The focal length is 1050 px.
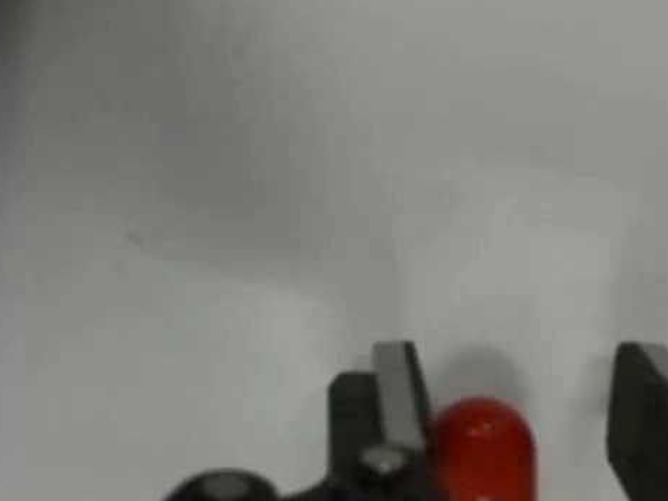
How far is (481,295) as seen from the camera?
0.174 m

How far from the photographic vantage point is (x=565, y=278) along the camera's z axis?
0.570 feet

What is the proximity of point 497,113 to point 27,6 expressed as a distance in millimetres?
77

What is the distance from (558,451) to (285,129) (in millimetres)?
71

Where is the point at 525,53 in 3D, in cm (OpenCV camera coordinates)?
(3.1, -3.1, 17.0)

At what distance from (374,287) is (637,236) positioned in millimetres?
44

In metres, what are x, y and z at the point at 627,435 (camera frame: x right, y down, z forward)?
(0.048, 0.030, 0.170)

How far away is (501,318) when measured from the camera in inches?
6.87

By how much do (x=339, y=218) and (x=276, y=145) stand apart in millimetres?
16

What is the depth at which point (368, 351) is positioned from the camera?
0.175 meters

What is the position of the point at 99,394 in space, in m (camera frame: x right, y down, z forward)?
(-0.040, 0.024, 0.176)

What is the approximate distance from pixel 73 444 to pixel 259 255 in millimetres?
45

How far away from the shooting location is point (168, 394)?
0.176 metres

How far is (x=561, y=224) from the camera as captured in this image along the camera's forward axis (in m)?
0.173

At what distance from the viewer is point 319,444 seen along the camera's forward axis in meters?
0.177

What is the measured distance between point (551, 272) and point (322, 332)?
0.129ft

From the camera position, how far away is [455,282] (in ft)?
0.570

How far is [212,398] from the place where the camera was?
176mm
